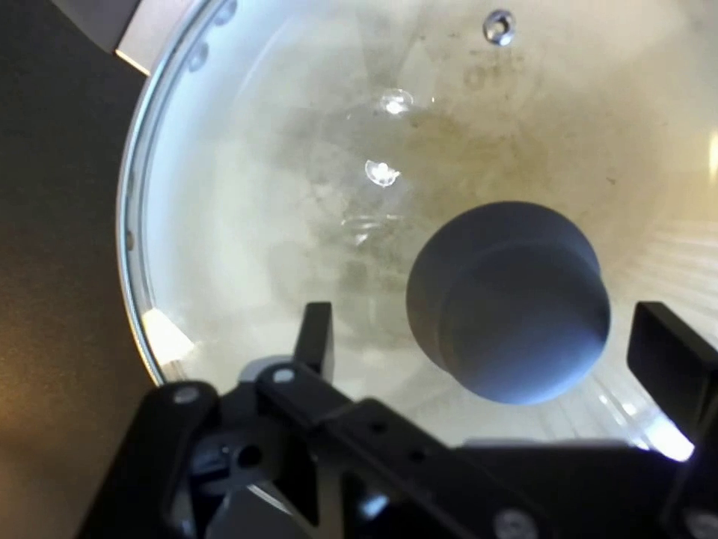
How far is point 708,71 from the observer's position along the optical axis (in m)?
0.233

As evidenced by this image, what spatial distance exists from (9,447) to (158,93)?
0.249 meters

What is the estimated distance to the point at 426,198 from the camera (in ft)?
0.883

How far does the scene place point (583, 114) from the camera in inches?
9.99

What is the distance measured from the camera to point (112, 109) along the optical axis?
260 millimetres

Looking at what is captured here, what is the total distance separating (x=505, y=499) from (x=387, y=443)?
21mm

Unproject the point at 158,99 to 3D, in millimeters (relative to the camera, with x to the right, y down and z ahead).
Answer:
(-70, -60, 196)

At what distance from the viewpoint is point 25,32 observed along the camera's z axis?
0.814 feet

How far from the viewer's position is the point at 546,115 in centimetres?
25.5

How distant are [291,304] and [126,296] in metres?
0.084

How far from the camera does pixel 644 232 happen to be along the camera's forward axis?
270mm

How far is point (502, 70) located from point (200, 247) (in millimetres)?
160

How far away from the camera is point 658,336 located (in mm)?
142

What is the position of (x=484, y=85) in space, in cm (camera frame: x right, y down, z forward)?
(5.8, -8.4, 25.0)

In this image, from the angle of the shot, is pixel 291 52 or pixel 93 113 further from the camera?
pixel 93 113

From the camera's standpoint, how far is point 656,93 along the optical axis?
0.246m

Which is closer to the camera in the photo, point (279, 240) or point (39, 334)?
point (279, 240)

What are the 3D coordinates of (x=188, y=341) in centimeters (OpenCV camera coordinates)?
(-7.8, 3.3, 25.3)

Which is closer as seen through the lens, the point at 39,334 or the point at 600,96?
the point at 600,96

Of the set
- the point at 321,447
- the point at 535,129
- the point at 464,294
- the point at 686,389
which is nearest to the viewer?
the point at 321,447

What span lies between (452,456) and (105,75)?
0.243 m

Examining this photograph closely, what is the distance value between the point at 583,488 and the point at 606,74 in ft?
0.711

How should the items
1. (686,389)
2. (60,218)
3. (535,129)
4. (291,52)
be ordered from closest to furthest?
(686,389) < (291,52) < (535,129) < (60,218)
